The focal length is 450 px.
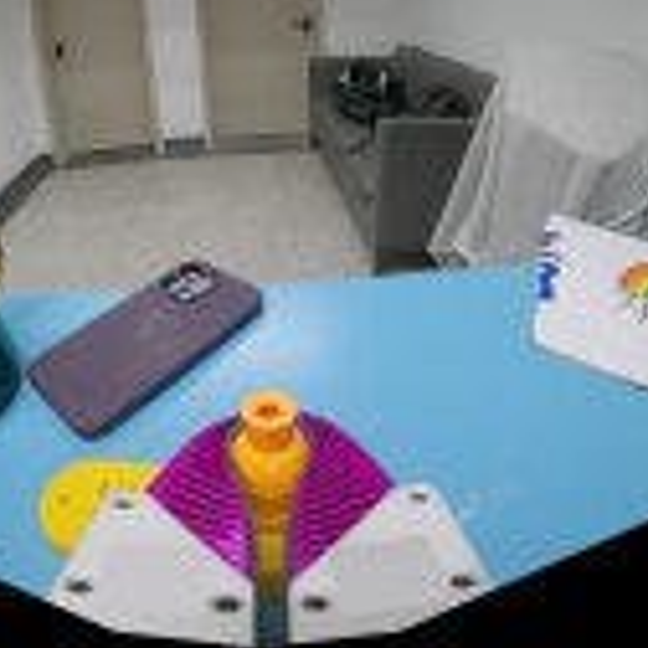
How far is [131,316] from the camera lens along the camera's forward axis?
297 mm

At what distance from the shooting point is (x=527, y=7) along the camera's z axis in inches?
58.05

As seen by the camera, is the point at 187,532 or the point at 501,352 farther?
the point at 501,352

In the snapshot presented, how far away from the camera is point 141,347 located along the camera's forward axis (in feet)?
0.901

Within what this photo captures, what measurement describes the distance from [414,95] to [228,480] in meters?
2.980

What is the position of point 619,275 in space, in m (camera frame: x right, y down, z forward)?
(0.286, -0.030, 0.359)

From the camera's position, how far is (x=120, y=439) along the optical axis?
0.759 ft

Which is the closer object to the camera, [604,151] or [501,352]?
[501,352]

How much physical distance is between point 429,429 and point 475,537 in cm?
7.4

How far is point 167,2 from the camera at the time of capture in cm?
241.7

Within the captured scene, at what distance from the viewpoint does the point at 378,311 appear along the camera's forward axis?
0.332 meters

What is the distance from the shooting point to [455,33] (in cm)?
214.0

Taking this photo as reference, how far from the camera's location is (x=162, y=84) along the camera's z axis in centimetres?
279.2

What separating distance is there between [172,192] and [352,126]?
46.18 inches

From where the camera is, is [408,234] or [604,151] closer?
[604,151]

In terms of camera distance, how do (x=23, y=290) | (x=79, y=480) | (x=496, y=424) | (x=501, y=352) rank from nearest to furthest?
(x=79, y=480), (x=496, y=424), (x=501, y=352), (x=23, y=290)

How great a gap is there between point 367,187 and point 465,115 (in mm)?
754

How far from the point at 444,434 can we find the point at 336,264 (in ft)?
5.853

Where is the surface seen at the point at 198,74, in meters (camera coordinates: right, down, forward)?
(-0.883, -1.787, 2.800)

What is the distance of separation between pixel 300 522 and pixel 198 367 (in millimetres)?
197

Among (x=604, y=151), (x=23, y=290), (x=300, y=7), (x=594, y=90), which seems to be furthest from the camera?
(x=300, y=7)

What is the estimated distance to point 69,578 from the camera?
0.067 metres

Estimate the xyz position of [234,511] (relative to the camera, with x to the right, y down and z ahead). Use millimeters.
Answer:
(-20, 46, 101)
